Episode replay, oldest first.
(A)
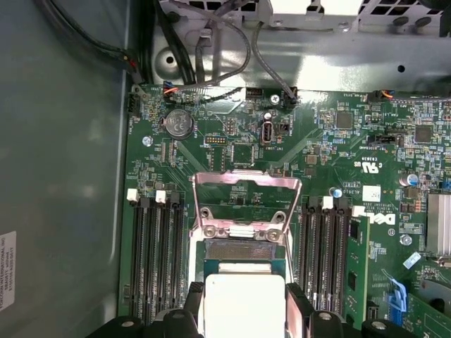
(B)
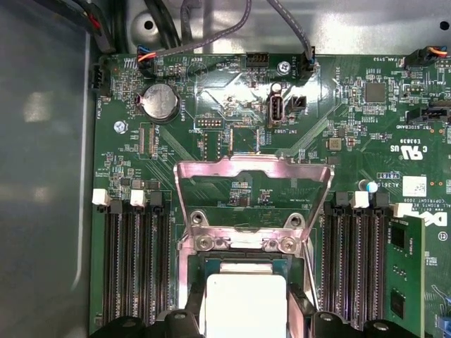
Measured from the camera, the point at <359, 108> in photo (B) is 0.16 m away.
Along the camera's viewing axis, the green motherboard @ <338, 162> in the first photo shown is 0.20 m out.
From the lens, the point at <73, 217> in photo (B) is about 0.15 m away.
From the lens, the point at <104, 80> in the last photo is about 0.16 m away.
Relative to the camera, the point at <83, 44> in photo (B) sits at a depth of 0.15 m.
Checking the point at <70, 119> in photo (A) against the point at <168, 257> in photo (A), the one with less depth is the point at <70, 119> in photo (A).
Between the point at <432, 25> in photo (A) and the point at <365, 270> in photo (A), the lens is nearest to the point at <365, 270> in photo (A).
